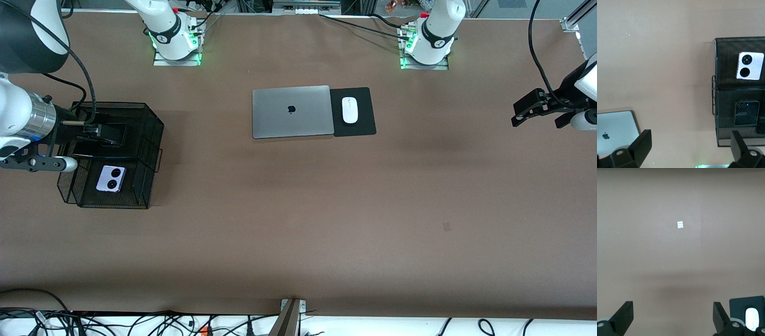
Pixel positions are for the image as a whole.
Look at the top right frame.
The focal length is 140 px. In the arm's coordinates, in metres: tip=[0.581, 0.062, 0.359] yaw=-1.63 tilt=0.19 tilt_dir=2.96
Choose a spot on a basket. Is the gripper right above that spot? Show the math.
Basket: pixel (725, 71)
Spot straight below the gripper: (699, 71)
Offset right in the image ≈ 0.096 m
Offset up in the image ≈ -0.001 m
Image right, in the arm's axes = (cos(yaw), sin(yaw)) = (cos(-1.63), sin(-1.63)) = (-0.059, -0.998)
Image up, in the arm's axes = (-sin(yaw), cos(yaw)) = (0.998, -0.059)
Move = offset right · image right + offset up · image up = 0.096 · (-0.059, -0.998) + (-0.001) · (0.998, -0.059) = (-0.007, -0.096) m
Goal = tip + move = (0.581, 0.062) + (-0.007, -0.096) = (0.574, -0.034) m
Distance to move = √((-0.007)² + (-0.096)²) = 0.096 m
Lined up (within 0.02 m)? 0.096 ≥ 0.02, so no
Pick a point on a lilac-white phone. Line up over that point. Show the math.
Lilac-white phone: pixel (750, 66)
Spot straight below the gripper: (699, 71)
Offset right in the image ≈ 0.158 m
Offset up in the image ≈ 0.034 m
Image right, in the arm's axes = (cos(yaw), sin(yaw)) = (cos(-1.63), sin(-1.63)) = (-0.059, -0.998)
Image up, in the arm's axes = (-sin(yaw), cos(yaw)) = (0.998, -0.059)
Move = offset right · image right + offset up · image up = 0.158 · (-0.059, -0.998) + 0.034 · (0.998, -0.059) = (0.025, -0.160) m
Goal = tip + move = (0.581, 0.062) + (0.025, -0.160) = (0.606, -0.098) m
Distance to move = √(0.025² + (-0.160)²) = 0.162 m
Lined up before moving (within 0.02 m)? 0.162 ≥ 0.02, so no
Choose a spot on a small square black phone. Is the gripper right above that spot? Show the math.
Small square black phone: pixel (747, 113)
Spot straight below the gripper: (699, 71)
Offset right in the image ≈ 0.145 m
Offset up in the image ≈ -0.102 m
Image right, in the arm's axes = (cos(yaw), sin(yaw)) = (cos(-1.63), sin(-1.63)) = (-0.059, -0.998)
Image up, in the arm's axes = (-sin(yaw), cos(yaw)) = (0.998, -0.059)
Move = offset right · image right + offset up · image up = 0.145 · (-0.059, -0.998) + (-0.102) · (0.998, -0.059) = (-0.110, -0.139) m
Goal = tip + move = (0.581, 0.062) + (-0.110, -0.139) = (0.471, -0.077) m
Distance to move = √((-0.110)² + (-0.139)²) = 0.177 m
Lined up (within 0.02 m)? 0.177 ≥ 0.02, so no
